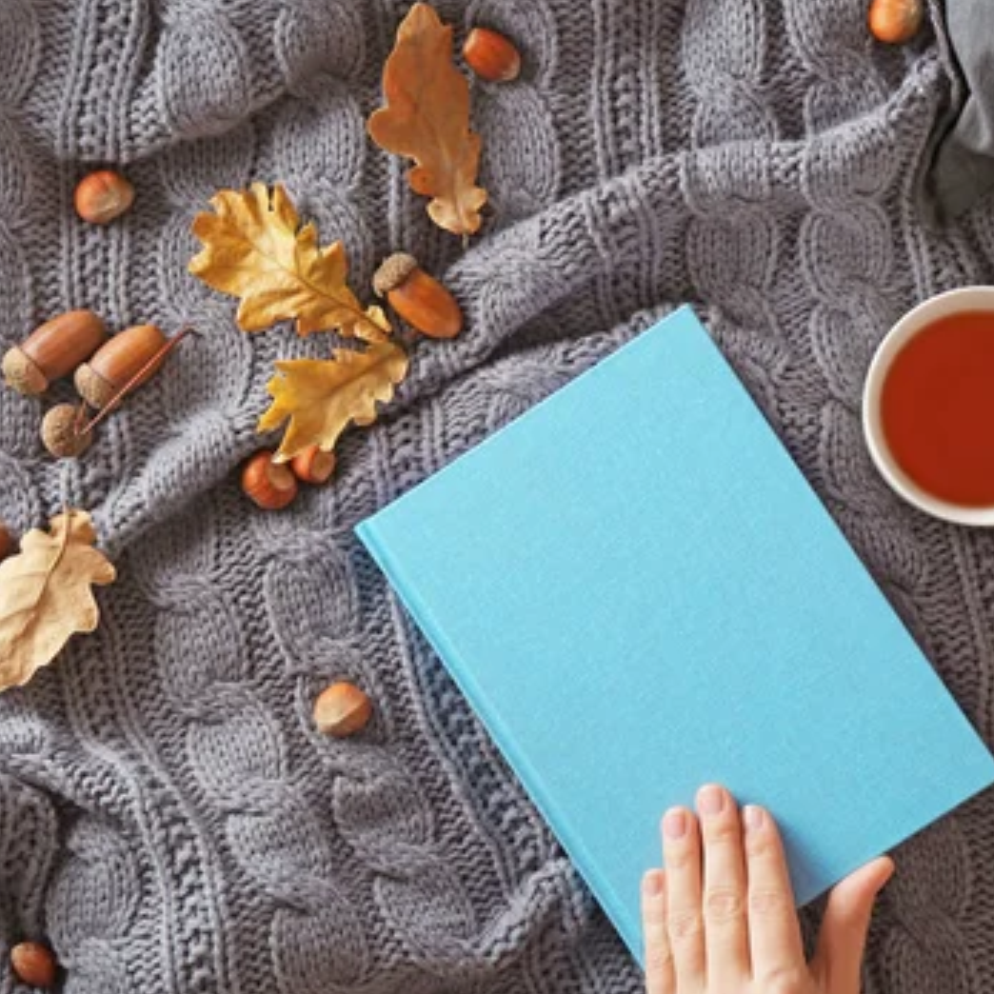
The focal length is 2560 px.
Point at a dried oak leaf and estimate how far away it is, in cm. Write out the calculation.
Location: (432, 121)
Endpoints: (409, 9), (455, 232)
Apparent size = sqrt((455 - 409)^2 + (232 - 9)^2) = 228 px
Physical size ≈ 8.8 cm
Depth = focal length * physical size / apparent size = 2560 * 8.8 / 228 = 98.8 cm
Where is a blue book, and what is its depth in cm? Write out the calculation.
Location: (672, 624)
Endpoints: (478, 447), (906, 835)
Apparent size = sqrt((906 - 478)^2 + (835 - 447)^2) = 578 px
Physical size ≈ 21.9 cm
Depth = focal length * physical size / apparent size = 2560 * 21.9 / 578 = 97.0 cm
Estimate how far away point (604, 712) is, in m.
0.97
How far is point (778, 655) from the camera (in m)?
0.97
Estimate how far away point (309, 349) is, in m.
1.00
